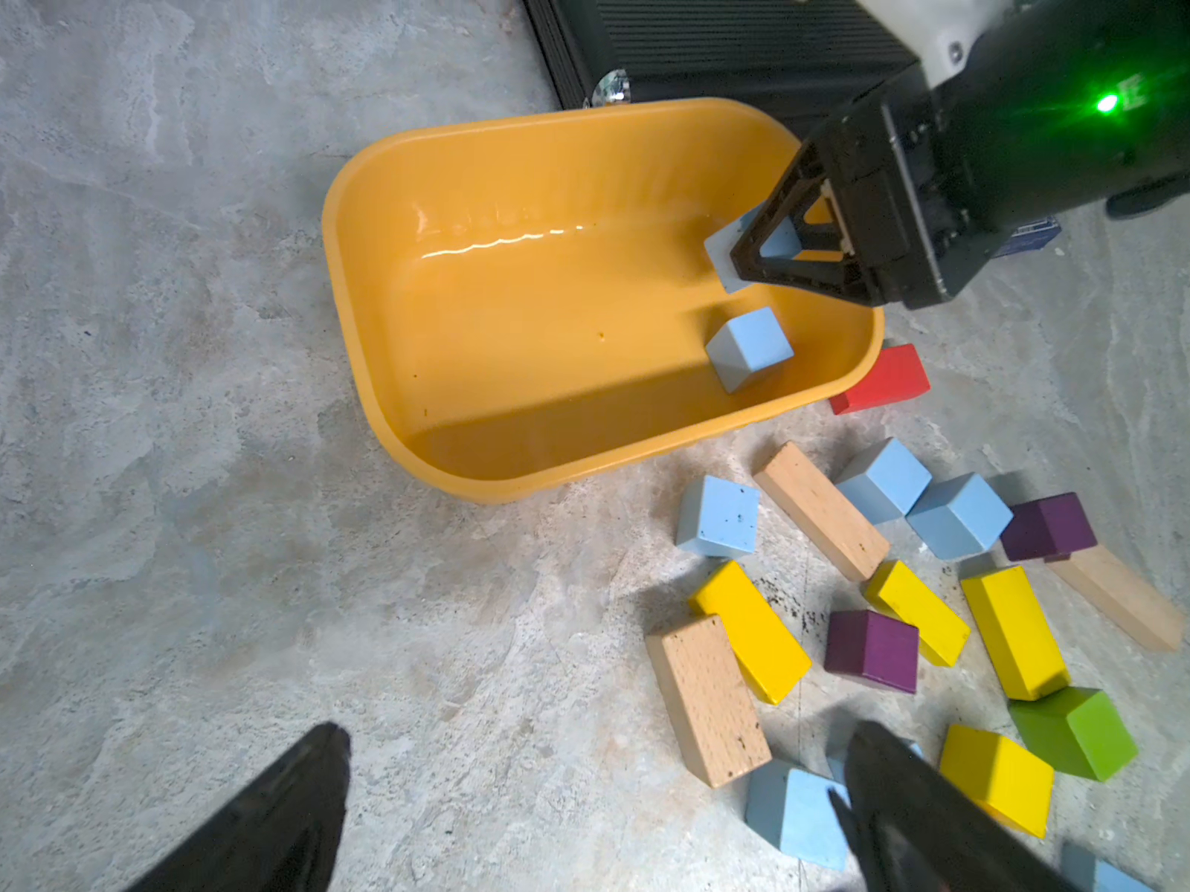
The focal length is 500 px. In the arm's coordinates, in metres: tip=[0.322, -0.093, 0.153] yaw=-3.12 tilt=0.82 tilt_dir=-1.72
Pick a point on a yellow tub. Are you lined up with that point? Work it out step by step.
Yellow tub: pixel (355, 256)
Spot straight below the gripper: (542, 680)
Offset right in the image ~ -0.091 m
Offset up in the image ~ 0.166 m
Image right, in the arm's axes = (cos(yaw), sin(yaw)) = (cos(-3.12), sin(-3.12)) = (-1.000, -0.022)
Image up, in the arm's axes = (-sin(yaw), cos(yaw)) = (0.022, -1.000)
Move = offset right * image right + offset up * image up = -0.091 * (-1.000, -0.022) + 0.166 * (0.022, -1.000) = (0.095, -0.164) m
New position = tip + move = (0.322, -0.093) + (0.095, -0.164) = (0.417, -0.257) m
Distance to move = sqrt(0.095**2 + (-0.164)**2) = 0.190 m
Lined up (within 0.02 m)? 0.190 >= 0.02, so no
